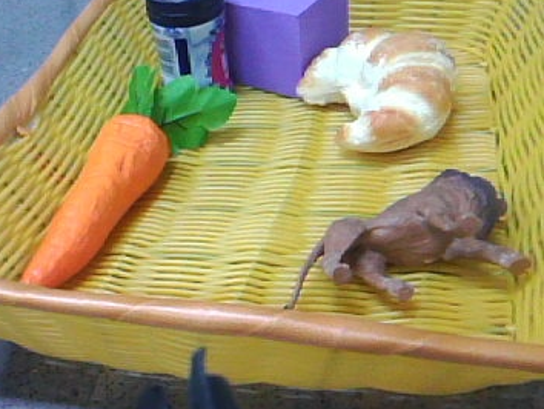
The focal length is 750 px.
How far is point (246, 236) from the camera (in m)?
0.385
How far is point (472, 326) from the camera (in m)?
0.320
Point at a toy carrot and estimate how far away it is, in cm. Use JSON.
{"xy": [166, 119], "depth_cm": 44.9}
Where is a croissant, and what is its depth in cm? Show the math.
Position in the image: (395, 77)
Edge pixels: (300, 83), (452, 98)
Size in pixels = sqrt((452 - 300)^2 + (98 - 83)^2) = 153 px
Real size ≈ 9.4 cm
Depth = focal length * real size / size in pixels = 750 * 9.4 / 153 = 46.1 cm
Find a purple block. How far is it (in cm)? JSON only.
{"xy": [289, 13], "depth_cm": 45.9}
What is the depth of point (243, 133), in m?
0.473
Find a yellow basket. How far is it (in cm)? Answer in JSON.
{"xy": [197, 269], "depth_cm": 36.6}
